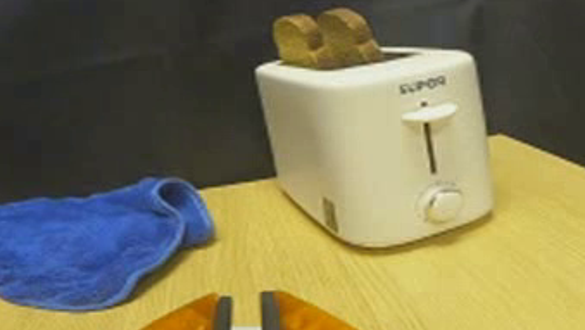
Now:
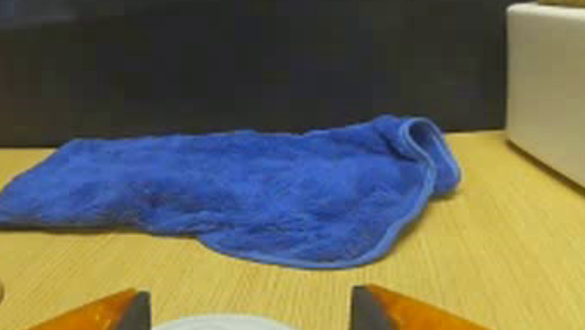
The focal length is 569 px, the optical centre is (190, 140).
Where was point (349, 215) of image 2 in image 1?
[107, 266]
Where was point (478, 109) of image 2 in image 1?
[257, 160]
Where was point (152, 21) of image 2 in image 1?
out of view
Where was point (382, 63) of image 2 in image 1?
[157, 124]
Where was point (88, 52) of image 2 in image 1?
out of view
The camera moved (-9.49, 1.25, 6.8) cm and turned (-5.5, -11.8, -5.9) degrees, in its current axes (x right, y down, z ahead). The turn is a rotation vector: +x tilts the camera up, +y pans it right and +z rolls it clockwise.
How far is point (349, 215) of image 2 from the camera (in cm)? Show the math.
Match in image 1: (107, 266)
Lens distortion: too large to triangulate
Estimated depth ≈ 38.1 cm
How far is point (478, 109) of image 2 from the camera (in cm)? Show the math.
Match in image 1: (257, 160)
Lens distortion: too large to triangulate
Estimated depth ≈ 53.1 cm
